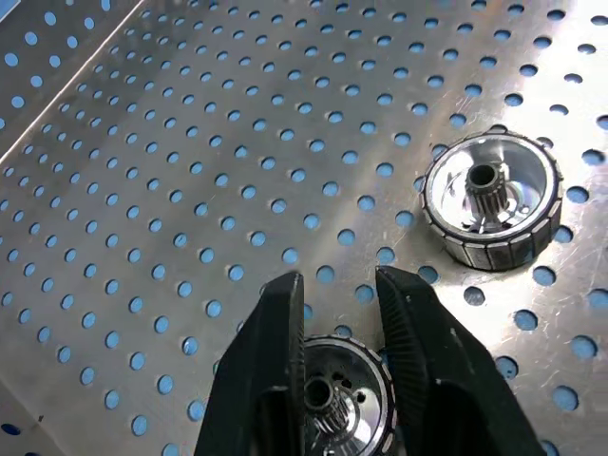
Depth estimate for the spot at pixel column 431, row 157, please.
Answer: 14.6 cm.
Find the depth of the metal roller at column 342, row 393.
Answer: 10.5 cm.
Pick the farther one: the spot at pixel column 6, row 283 or the spot at pixel column 199, row 23.
Answer: The spot at pixel column 199, row 23.
How far does the metal roller at column 342, row 393 sit from the spot at pixel column 431, row 157?
Answer: 9.4 cm.
If I drew a straight line from the spot at pixel column 6, row 283 to the spot at pixel column 79, row 235, how long would it be?
Answer: 4.2 cm.
